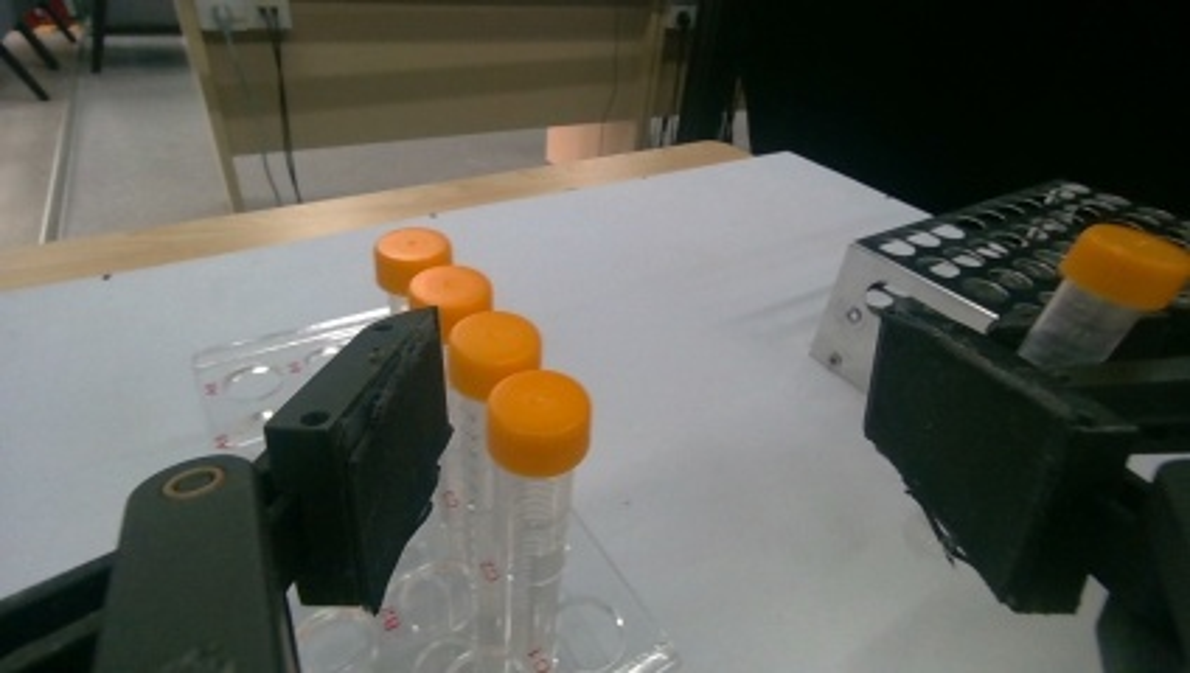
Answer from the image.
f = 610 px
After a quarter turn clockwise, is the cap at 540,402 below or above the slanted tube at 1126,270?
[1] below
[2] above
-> 2
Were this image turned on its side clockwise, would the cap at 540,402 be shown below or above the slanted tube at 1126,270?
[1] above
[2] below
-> 1
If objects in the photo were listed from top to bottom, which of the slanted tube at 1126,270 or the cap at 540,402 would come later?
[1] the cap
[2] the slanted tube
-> 1
